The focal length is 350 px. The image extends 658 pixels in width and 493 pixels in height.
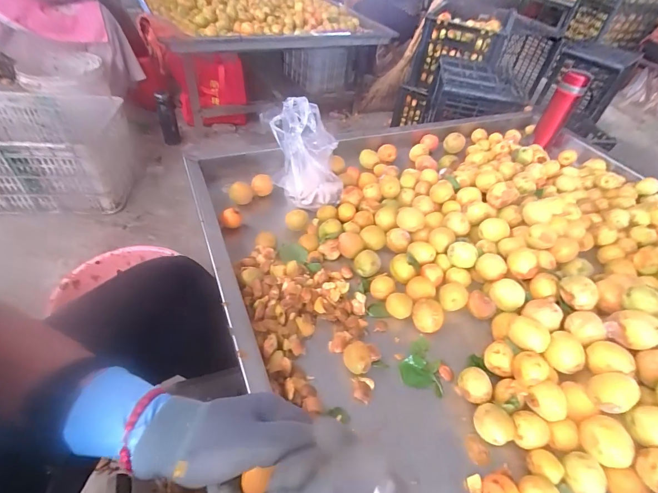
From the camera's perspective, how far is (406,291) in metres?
0.584

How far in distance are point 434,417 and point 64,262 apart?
119.7cm

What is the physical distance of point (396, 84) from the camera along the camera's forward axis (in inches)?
80.35

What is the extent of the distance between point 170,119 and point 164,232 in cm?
69.2

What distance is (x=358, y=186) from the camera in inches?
30.82

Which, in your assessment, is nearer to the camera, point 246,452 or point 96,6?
point 246,452

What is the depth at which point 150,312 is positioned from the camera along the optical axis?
56.1 centimetres

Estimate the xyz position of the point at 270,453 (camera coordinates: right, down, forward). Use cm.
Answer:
(-4.0, 14.1, 23.7)

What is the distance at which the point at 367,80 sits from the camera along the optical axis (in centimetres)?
207.0

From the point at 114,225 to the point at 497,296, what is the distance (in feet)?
4.052

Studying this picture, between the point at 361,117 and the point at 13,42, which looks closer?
the point at 13,42

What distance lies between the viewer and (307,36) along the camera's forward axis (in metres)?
1.505

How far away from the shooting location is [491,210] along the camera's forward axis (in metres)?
0.685

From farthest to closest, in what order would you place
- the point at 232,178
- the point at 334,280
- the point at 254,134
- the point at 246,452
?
the point at 254,134, the point at 232,178, the point at 334,280, the point at 246,452

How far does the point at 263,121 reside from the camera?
181.0 centimetres

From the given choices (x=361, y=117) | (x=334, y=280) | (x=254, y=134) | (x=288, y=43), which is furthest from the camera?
(x=361, y=117)

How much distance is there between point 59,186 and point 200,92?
81.1cm

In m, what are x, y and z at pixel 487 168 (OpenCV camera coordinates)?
(0.397, -0.196, 0.877)

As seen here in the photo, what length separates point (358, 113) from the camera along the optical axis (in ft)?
7.953

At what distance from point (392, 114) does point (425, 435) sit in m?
2.233

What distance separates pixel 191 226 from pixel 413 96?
3.962ft

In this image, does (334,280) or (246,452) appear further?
(334,280)

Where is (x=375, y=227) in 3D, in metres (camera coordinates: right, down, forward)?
(0.088, -0.037, 0.665)
